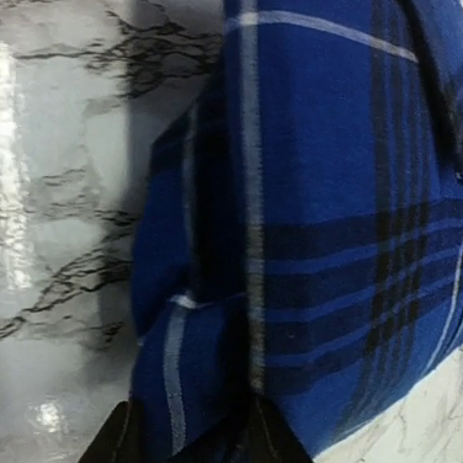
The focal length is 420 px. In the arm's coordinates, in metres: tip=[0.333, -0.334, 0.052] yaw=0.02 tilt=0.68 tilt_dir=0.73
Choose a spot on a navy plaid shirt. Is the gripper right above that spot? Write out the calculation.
Navy plaid shirt: pixel (324, 232)
Where the gripper would land: (195, 420)
Offset right in the image ~ 0.022 m
Offset up in the image ~ 0.046 m
Image right, in the arm's axes = (cos(yaw), sin(yaw)) = (cos(0.02), sin(0.02)) = (1.000, 0.020)
Image up, in the arm's axes = (-sin(yaw), cos(yaw)) = (-0.020, 1.000)
Move = offset right * image right + offset up * image up = 0.022 * (1.000, 0.020) + 0.046 * (-0.020, 1.000) = (0.021, 0.046) m
New position = tip + move = (0.333, -0.334) + (0.021, 0.046) = (0.354, -0.288) m
Distance to move = sqrt(0.021**2 + 0.046**2) = 0.051 m
Lined up (within 0.02 m)? 0.051 >= 0.02, so no
